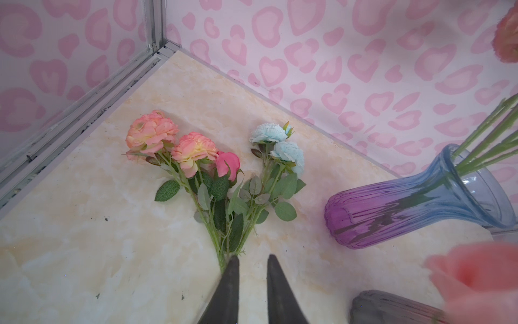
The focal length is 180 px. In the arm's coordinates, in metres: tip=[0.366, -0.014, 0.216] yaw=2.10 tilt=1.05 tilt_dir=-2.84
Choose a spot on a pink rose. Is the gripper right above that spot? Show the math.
Pink rose: pixel (227, 158)
Spot straight below the gripper: (196, 275)
Error right in the image ≈ 0.022 m
Error up in the image ≈ 0.161 m
Image right, in the arm's axes = (cos(yaw), sin(yaw)) = (cos(2.10), sin(2.10)) = (-0.505, 0.863)
Image up, in the arm's axes = (-sin(yaw), cos(yaw)) = (-0.863, -0.505)
Move = error right · image right + error up · image up = 0.022 · (-0.505, 0.863) + 0.161 · (-0.863, -0.505) = (-0.150, -0.062) m
Target = tip + move = (0.366, -0.014) + (-0.150, -0.062) = (0.216, -0.076) m
Length of the move = √((-0.150)² + (-0.062)²) = 0.162 m
Lined up (within 0.02 m)? 0.162 ≥ 0.02, so no
